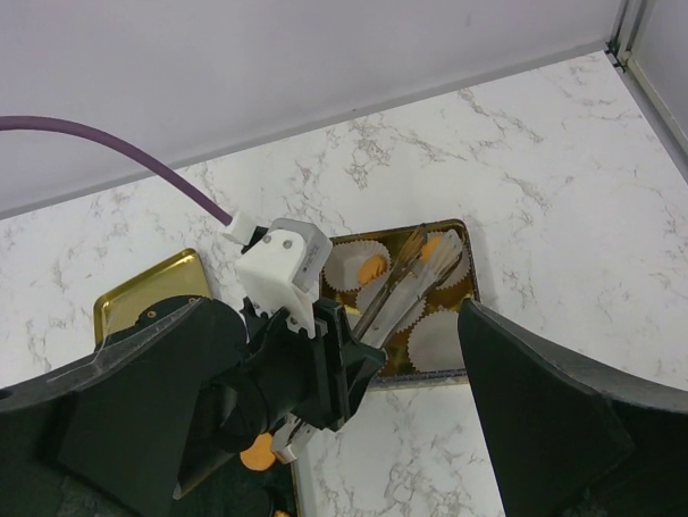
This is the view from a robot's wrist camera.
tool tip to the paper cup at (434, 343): 335 millimeters
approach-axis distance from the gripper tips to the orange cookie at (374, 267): 239 millimeters
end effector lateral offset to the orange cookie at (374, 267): right by 46 millimeters
